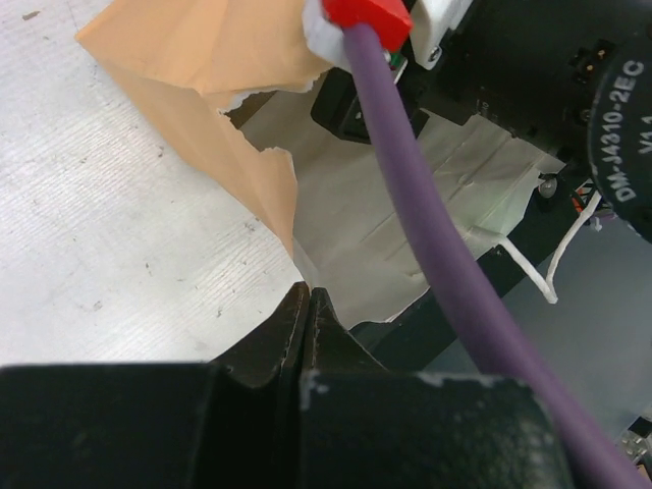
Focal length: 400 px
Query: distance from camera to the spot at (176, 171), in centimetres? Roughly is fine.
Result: The camera is separated from the spot at (176, 171) by 35 cm.
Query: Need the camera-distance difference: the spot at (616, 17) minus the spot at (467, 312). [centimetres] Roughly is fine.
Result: The extra depth of the spot at (616, 17) over the spot at (467, 312) is 6 cm.
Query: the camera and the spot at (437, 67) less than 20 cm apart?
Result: yes
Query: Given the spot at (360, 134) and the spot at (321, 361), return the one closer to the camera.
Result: Of the spot at (321, 361) and the spot at (360, 134), the one nearer the lens is the spot at (321, 361).
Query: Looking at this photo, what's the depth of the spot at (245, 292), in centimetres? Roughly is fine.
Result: The distance between the lens and the spot at (245, 292) is 39 cm.
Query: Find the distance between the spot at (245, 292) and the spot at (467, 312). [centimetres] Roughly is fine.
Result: Straight-line distance, the spot at (245, 292) to the spot at (467, 312): 34 cm.
